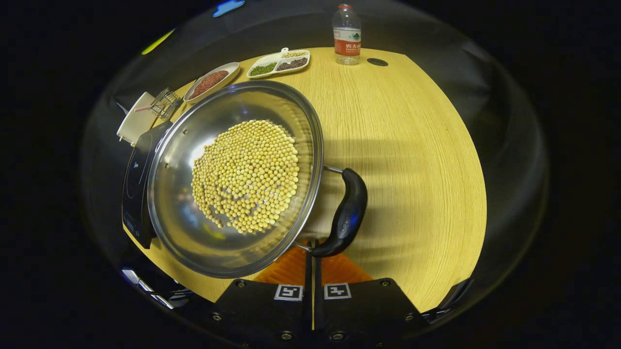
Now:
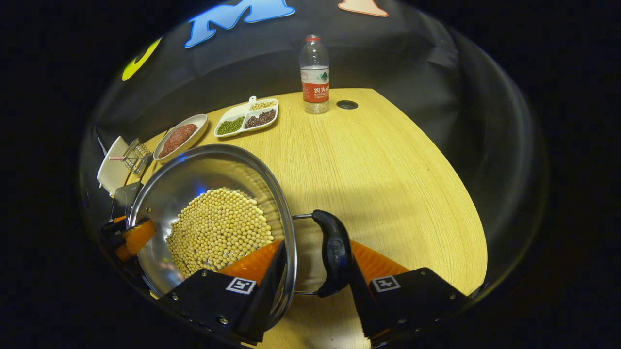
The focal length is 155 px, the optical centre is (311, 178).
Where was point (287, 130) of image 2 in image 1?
[318, 74]
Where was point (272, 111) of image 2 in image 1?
[304, 59]
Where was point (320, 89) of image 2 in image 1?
[352, 46]
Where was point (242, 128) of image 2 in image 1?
[274, 70]
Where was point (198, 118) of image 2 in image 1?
[230, 66]
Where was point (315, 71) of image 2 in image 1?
[347, 31]
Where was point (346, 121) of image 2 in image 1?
[374, 74]
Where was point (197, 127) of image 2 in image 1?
[228, 72]
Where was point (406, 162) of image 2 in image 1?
[426, 116]
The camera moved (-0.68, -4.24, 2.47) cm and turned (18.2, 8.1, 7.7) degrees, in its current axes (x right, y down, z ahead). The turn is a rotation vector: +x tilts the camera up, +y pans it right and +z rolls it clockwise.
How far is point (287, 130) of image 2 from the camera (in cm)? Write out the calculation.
Same point in image 1: (318, 74)
Lens distortion: too large to triangulate
Estimated depth ≈ 29.8 cm
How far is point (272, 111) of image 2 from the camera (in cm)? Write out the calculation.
Same point in image 1: (304, 59)
Lens distortion: too large to triangulate
Estimated depth ≈ 33.2 cm
